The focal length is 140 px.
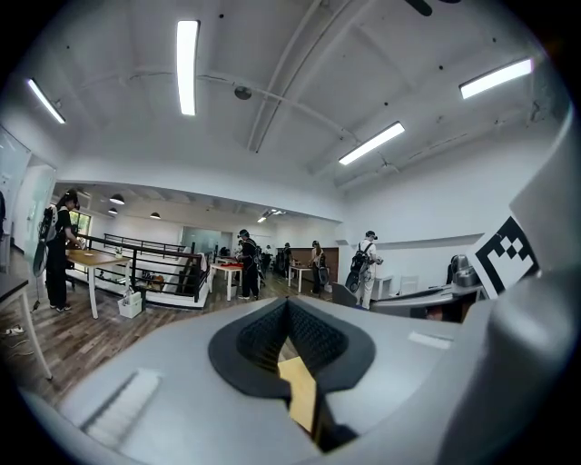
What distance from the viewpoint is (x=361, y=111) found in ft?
5.736

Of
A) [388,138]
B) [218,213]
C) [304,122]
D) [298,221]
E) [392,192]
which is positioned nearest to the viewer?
[388,138]

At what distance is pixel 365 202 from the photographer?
137.40 inches

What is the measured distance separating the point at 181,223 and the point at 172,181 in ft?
10.939

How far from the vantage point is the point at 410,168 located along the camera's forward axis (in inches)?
94.77

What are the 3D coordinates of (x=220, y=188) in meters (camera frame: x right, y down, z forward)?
(-1.364, -0.851, 2.548)

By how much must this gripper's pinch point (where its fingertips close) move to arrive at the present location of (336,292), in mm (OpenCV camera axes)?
(680, 833, 1681)

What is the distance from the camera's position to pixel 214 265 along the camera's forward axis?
3083 millimetres

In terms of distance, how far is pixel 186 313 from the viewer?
69.85 inches

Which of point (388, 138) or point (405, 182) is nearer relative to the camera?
point (388, 138)

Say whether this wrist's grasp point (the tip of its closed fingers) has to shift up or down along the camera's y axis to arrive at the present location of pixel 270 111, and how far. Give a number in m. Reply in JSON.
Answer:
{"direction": "up", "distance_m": 2.205}

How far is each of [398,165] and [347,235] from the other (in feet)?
7.500

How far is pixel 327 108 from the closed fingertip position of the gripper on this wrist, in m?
2.848

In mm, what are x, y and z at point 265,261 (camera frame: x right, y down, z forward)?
(-758, 1042, 4576)

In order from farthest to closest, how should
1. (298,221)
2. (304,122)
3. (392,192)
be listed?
(298,221) > (392,192) > (304,122)

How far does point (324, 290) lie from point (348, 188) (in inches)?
134.59

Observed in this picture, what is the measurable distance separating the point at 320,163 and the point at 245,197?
2.141 metres

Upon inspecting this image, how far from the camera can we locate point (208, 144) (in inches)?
98.00

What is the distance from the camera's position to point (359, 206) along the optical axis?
3662 mm

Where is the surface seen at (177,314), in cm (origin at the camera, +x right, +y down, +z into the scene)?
(-178.8, 136.8, 166.2)

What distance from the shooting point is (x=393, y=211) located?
2792 mm

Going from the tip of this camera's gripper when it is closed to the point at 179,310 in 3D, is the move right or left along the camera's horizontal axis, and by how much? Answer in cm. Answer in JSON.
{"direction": "left", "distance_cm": 188.8}

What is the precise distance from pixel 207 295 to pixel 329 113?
4.540m

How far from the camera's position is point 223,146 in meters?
2.643

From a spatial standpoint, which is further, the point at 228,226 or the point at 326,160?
the point at 228,226

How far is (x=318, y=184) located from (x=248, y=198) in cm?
202.8

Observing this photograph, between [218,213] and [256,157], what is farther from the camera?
[218,213]
